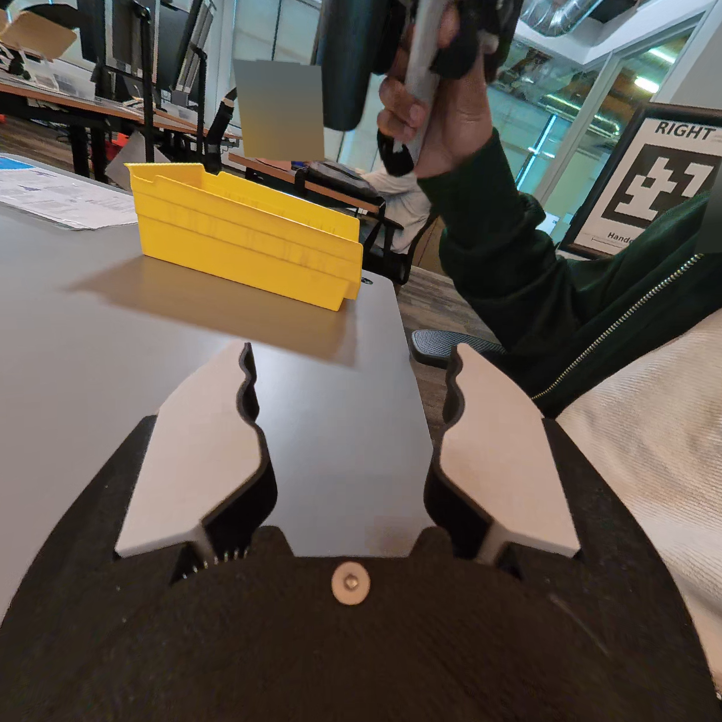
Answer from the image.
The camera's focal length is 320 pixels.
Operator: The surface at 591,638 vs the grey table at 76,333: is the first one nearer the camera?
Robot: yes
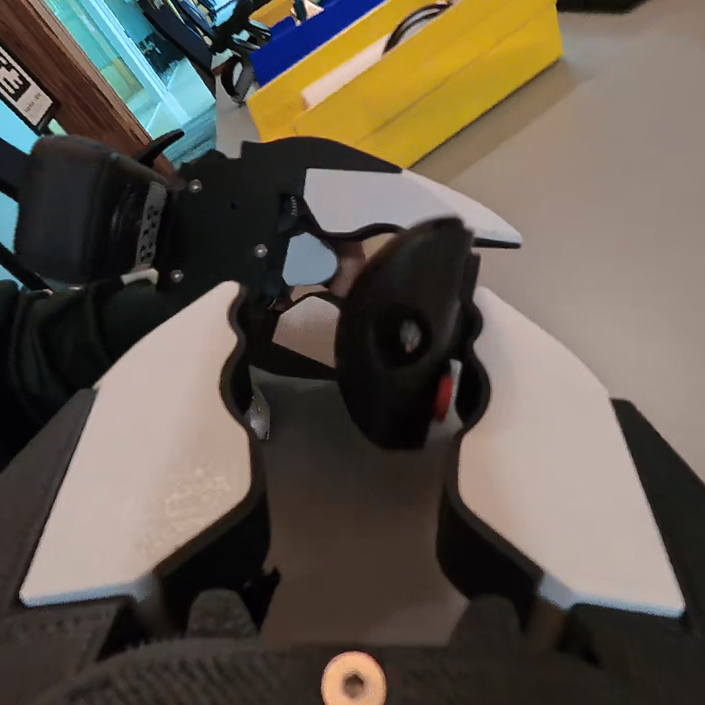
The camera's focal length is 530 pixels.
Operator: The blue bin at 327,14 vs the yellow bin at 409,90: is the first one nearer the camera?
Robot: no
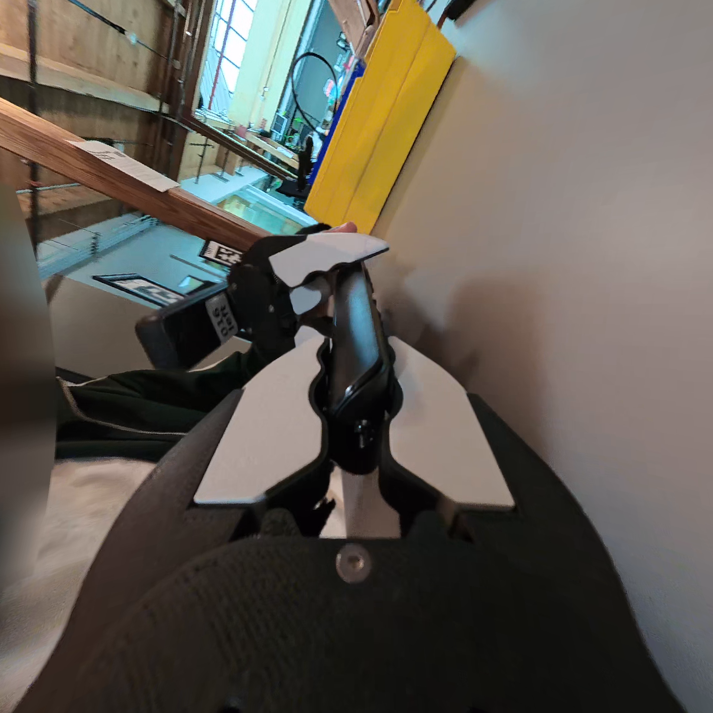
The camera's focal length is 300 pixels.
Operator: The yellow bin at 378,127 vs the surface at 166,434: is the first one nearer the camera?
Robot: no
